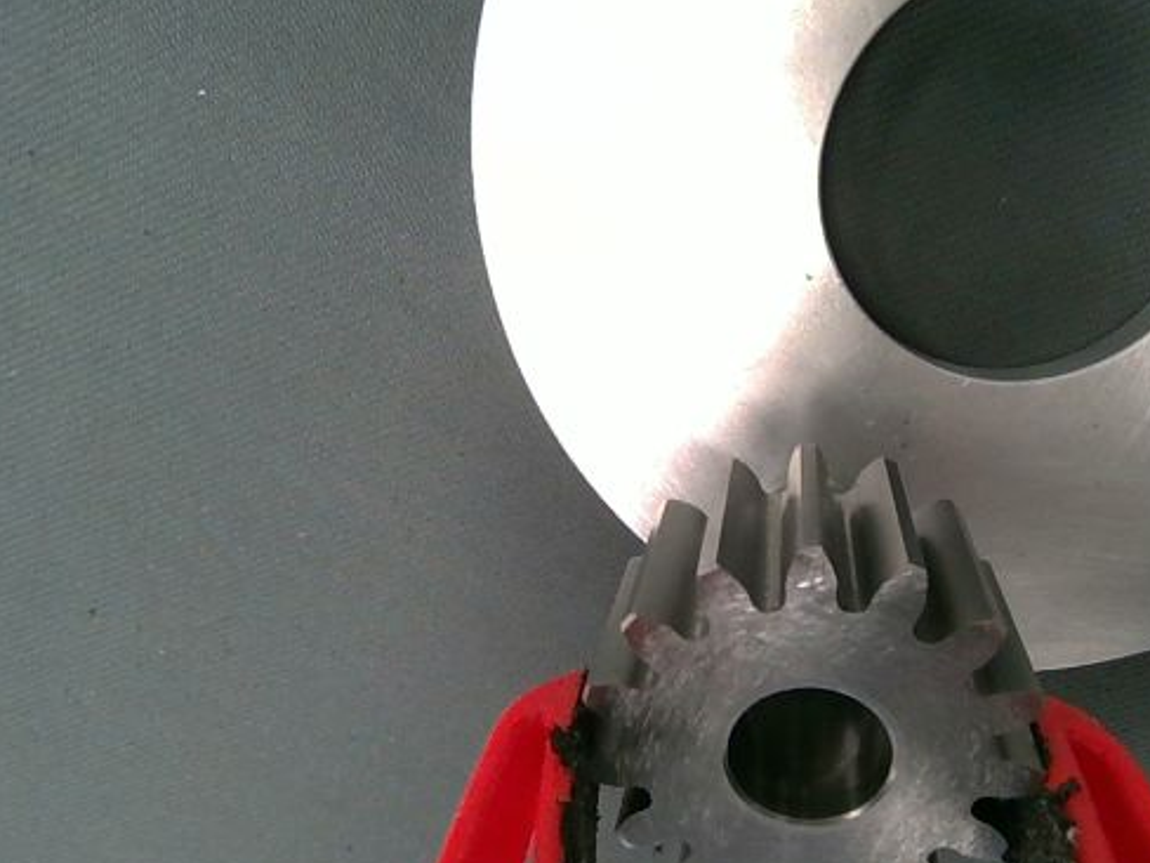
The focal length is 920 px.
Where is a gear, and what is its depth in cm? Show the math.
Position in the image: (870, 663)
Opposite edges: (598, 749), (1013, 632)
Apparent span = sqrt((1013 - 598)^2 + (749 - 632)^2) = 431 px
Physical span: about 3.8 cm
Distance from the camera = focal length * physical span / apparent span = 920 * 3.8 / 431 = 8.1 cm
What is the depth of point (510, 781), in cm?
7.9
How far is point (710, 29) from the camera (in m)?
0.106
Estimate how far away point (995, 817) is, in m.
0.085
